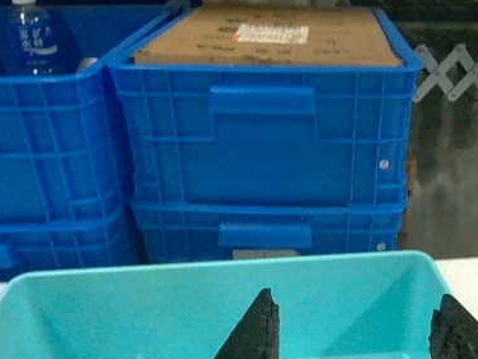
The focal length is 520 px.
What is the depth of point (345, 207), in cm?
57.2
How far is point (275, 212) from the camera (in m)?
0.563
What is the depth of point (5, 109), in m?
0.470
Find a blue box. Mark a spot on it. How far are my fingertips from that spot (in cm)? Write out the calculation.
Where the fingertips would meet: at (352, 309), depth ≈ 10.1 cm
Blue box: at (230, 136), depth ≈ 53.2 cm
Forward = object depth - fingertip depth = 53.2 - 10.1 = 43.1 cm
Right of the fingertips ≈ -8.8 cm
Down from the fingertips ≈ -8.2 cm
Distance = √(forward² + right² + down²) = √(43.1² + (-8.8)² + (-8.2)²) = 44.7 cm
